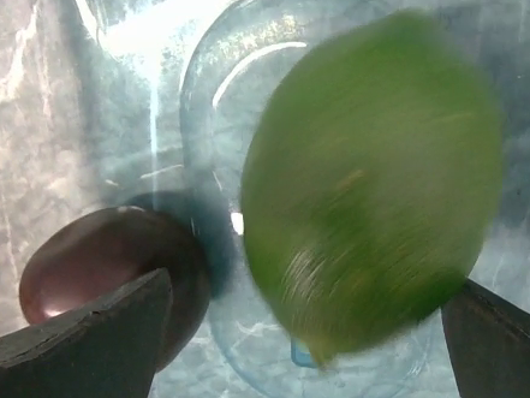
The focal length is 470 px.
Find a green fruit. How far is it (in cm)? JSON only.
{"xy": [373, 170], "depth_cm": 10.5}
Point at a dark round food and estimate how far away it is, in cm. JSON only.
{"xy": [111, 245], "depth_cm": 15.9}
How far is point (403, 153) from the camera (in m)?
0.105
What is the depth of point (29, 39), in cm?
17.8
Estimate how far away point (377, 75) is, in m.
0.107
